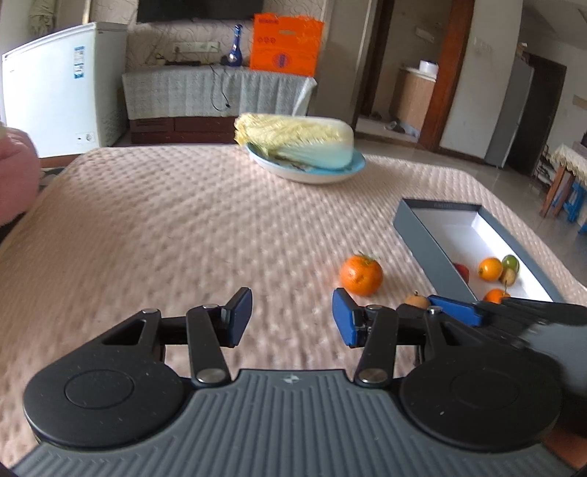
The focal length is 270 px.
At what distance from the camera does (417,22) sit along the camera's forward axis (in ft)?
8.237

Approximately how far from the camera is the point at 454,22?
5.572ft

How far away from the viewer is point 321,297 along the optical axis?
24.1 cm

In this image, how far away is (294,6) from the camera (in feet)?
4.933

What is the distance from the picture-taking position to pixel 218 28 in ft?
4.957

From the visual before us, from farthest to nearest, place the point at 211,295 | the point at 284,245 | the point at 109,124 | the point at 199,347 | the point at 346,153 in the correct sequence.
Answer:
the point at 109,124, the point at 346,153, the point at 284,245, the point at 211,295, the point at 199,347

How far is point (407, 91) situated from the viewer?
9.453 ft

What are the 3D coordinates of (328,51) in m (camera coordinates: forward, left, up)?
(1.730, -0.271, 1.337)

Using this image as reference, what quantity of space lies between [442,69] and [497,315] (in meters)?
2.848

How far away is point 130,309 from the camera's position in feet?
0.630

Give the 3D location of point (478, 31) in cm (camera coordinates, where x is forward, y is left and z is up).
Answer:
(163.2, -178.4, 191.2)

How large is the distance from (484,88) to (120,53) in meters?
3.270

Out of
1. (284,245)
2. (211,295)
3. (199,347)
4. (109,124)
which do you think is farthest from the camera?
(109,124)

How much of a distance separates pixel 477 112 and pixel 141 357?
321.7cm

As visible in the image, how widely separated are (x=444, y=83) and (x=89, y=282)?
115.03 inches

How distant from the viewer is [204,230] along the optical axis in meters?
0.289

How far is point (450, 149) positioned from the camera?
2.480m

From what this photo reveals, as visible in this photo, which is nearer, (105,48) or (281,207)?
(281,207)

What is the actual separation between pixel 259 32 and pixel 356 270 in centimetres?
160.1

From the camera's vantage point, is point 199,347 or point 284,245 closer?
point 199,347

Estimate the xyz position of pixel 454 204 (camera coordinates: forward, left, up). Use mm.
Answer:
(356, -240, 37)

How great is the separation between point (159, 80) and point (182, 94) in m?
0.184

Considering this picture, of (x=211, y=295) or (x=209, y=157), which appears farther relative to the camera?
(x=209, y=157)
